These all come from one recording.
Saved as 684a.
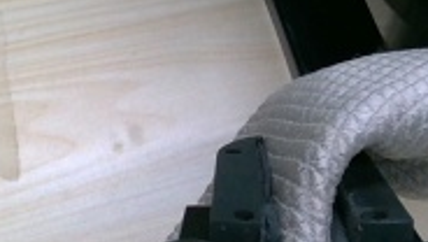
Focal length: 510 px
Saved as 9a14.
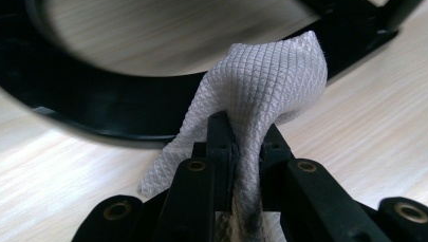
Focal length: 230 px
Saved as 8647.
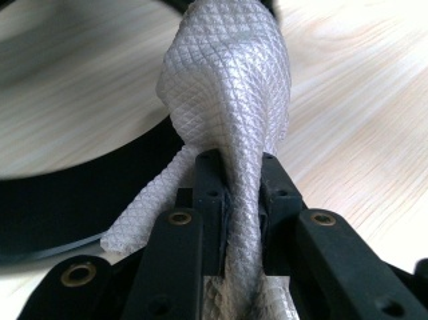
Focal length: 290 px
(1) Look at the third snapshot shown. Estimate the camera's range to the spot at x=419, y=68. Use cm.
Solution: Approximately 19.7 centimeters.
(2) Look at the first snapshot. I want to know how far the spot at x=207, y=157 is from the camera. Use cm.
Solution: It's about 19.9 centimeters away.
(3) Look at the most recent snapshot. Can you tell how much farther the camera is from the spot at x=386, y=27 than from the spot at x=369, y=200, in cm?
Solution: It's 8.4 centimeters deeper.
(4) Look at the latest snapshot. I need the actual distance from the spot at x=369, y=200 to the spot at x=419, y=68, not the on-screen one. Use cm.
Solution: 11.9 centimeters
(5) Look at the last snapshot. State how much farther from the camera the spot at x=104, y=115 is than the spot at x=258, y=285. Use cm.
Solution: I'd say 8.6 centimeters.
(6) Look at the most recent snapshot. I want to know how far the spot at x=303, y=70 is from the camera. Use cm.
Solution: Around 19.0 centimeters.
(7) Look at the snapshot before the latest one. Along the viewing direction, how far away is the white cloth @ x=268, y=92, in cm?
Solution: It's about 8.3 centimeters away.
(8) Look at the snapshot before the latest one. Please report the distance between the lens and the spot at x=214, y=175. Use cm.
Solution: Close to 6.5 centimeters.
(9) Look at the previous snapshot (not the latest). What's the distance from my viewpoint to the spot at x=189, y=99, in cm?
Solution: Looks like 12.7 centimeters.
